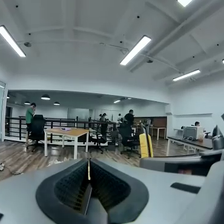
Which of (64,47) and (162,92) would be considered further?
(162,92)

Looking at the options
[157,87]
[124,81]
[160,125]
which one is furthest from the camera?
[160,125]

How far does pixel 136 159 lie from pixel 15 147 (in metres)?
3.829

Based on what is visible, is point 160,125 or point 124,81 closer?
point 124,81

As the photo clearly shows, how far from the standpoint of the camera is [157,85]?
5.068 m

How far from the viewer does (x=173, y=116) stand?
5176 mm

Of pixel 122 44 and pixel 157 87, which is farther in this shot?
pixel 157 87

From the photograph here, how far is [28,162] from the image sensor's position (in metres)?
1.339

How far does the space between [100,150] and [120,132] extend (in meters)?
0.927

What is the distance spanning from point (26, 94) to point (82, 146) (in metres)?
4.552

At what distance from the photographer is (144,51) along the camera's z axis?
3096 mm

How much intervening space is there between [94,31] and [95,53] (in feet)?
3.237

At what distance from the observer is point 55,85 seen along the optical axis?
2.908m

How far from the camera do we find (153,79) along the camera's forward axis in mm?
4922

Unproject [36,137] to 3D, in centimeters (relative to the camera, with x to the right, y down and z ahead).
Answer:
(-225.2, 79.5, 208.8)

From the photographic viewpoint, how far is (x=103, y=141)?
114.88 inches

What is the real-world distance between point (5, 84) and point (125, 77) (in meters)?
5.121

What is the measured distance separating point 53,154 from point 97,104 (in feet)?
12.408

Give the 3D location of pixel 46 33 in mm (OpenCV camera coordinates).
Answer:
(-1848, -2512, 1846)

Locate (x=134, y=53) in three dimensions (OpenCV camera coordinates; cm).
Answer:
(63.2, -152.0, 221.7)

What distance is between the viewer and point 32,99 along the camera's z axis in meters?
3.966

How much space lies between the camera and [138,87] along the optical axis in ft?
14.611

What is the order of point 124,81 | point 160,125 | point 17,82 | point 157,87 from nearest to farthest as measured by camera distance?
point 17,82, point 124,81, point 157,87, point 160,125
